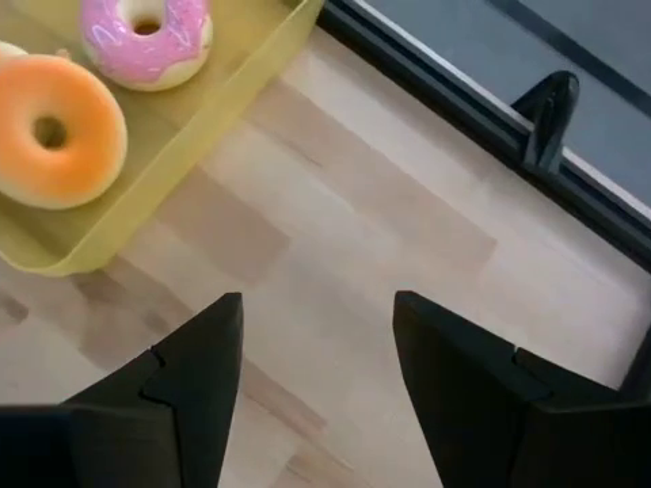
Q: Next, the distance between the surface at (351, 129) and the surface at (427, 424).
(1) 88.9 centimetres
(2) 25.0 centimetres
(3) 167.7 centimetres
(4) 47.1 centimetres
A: (2)
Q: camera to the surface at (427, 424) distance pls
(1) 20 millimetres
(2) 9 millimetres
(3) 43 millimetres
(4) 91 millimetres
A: (4)
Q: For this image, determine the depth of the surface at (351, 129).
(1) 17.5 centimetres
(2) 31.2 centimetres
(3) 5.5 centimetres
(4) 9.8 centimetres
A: (2)
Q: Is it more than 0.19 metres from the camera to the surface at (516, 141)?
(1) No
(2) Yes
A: (2)
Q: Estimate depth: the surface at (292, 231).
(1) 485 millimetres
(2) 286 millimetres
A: (2)
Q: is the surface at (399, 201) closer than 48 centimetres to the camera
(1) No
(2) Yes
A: (2)
